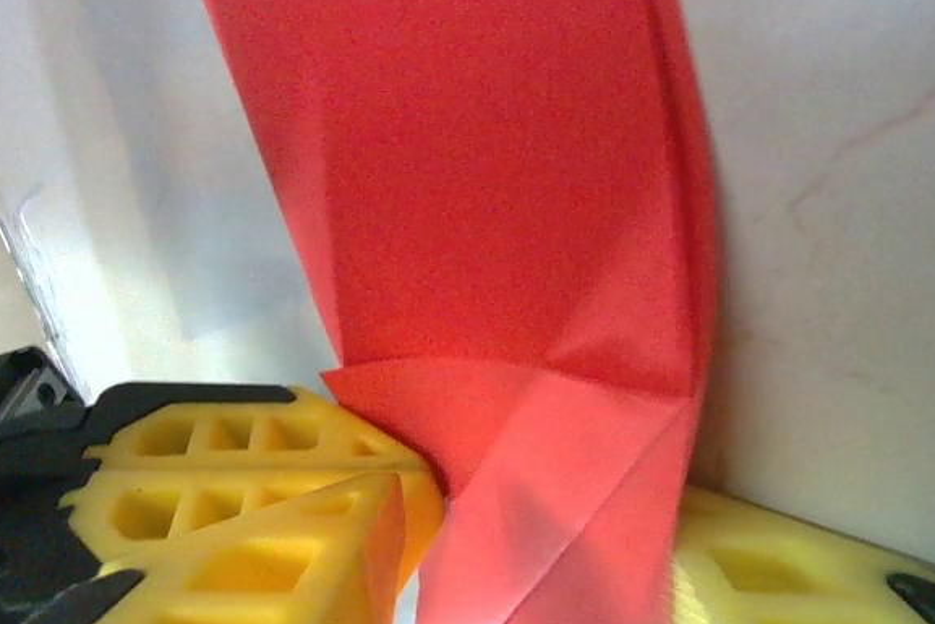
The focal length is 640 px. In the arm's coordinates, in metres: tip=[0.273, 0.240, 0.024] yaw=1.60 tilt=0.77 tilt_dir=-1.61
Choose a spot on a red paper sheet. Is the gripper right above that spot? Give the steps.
Red paper sheet: at (462, 65)
Where the gripper would land: (547, 479)
Gap right in the picture ≈ -0.021 m
Gap up in the picture ≈ 0.060 m
Picture right, in the arm's axes = (cos(yaw), sin(yaw)) = (cos(1.60), sin(1.60)) = (-0.029, 1.000)
Picture up, in the arm's axes = (-sin(yaw), cos(yaw)) = (-1.000, -0.029)
Move = gap right × picture right + gap up × picture up = -0.021 × (-0.029, 1.000) + 0.060 × (-1.000, -0.029) = (-0.059, -0.023) m
Goal = tip + move = (0.273, 0.240) + (-0.059, -0.023) = (0.214, 0.217) m
Length of the move = √((-0.059)² + (-0.023)²) = 0.063 m
Lined up (within 0.02 m)? 0.063 ≥ 0.02, so no
